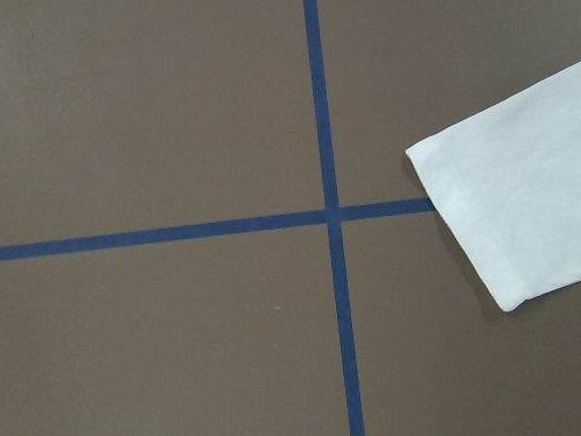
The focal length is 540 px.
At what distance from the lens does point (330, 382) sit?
14.62 inches

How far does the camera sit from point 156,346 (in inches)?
15.07

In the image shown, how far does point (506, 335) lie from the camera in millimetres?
365

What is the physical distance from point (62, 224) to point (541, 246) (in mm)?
337

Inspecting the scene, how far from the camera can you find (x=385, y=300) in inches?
14.69

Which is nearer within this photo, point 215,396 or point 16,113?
point 215,396

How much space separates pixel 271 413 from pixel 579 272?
230 mm

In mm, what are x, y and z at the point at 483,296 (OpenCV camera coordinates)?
(132, 54, 368)

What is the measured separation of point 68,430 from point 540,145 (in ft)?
1.26

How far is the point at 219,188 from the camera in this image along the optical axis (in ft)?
1.27

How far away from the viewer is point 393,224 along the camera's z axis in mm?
377

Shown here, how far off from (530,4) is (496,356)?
9.79 inches

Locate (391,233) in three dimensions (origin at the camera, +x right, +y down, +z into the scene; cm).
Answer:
(7.0, 1.1, 37.6)

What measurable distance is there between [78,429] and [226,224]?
0.18m

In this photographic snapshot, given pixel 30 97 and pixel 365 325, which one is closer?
pixel 365 325

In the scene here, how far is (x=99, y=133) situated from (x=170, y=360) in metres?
0.17

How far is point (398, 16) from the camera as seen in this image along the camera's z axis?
0.39 m

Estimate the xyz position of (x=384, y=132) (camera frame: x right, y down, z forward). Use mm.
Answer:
(67, -61, 382)

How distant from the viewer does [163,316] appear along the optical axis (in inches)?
15.12

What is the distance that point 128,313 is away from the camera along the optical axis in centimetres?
38.6

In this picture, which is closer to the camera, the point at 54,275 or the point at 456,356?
the point at 456,356
